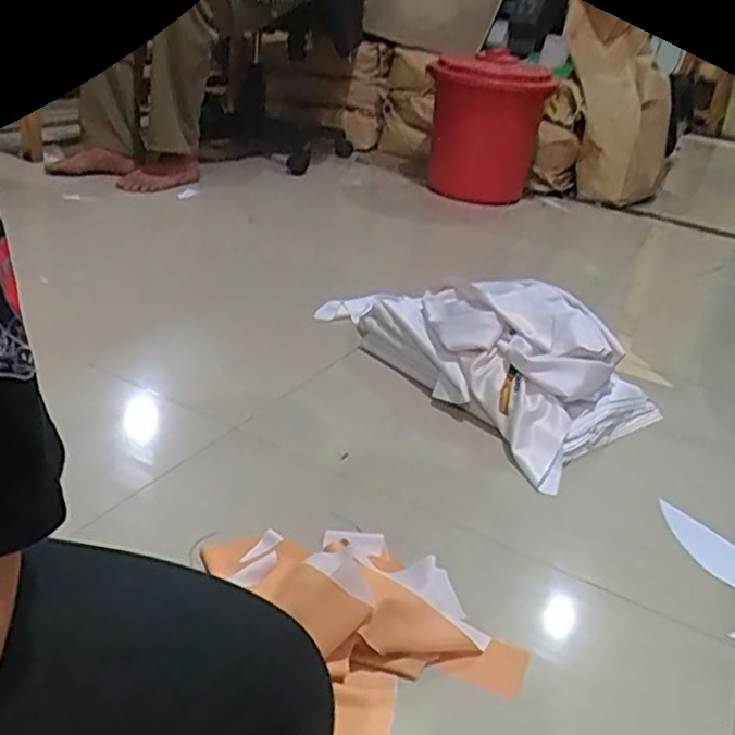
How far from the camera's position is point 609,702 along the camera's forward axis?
0.64 m

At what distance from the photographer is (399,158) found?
2.13 metres

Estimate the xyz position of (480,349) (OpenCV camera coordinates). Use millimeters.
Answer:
(150, -24, 972)

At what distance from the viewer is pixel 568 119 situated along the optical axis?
1.82m

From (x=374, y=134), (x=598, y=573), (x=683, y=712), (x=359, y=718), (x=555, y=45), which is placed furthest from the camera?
(x=374, y=134)

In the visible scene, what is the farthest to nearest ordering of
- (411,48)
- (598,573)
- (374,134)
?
(374,134) → (411,48) → (598,573)

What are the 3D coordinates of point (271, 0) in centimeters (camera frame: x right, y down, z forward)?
(-20.1, -76.6, 152.3)

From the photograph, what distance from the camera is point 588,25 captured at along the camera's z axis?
184.1cm

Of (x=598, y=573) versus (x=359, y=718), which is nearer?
(x=359, y=718)

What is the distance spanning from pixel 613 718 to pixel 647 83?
146.9 centimetres

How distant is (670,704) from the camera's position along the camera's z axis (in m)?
0.64

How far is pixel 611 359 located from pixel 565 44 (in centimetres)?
111.1

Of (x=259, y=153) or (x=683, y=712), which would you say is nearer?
(x=683, y=712)

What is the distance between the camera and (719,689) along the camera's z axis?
0.66 meters

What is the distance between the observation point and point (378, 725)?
22.62 inches

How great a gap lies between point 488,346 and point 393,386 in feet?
0.58

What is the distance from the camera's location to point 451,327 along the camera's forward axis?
1001mm

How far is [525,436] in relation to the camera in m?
0.93

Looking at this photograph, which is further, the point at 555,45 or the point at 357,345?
the point at 555,45

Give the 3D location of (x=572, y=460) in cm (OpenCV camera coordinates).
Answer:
(26.5, 12.0, 94.6)

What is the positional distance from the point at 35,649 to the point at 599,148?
178.7 centimetres

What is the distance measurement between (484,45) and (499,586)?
1.44 metres

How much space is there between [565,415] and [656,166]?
117.8cm
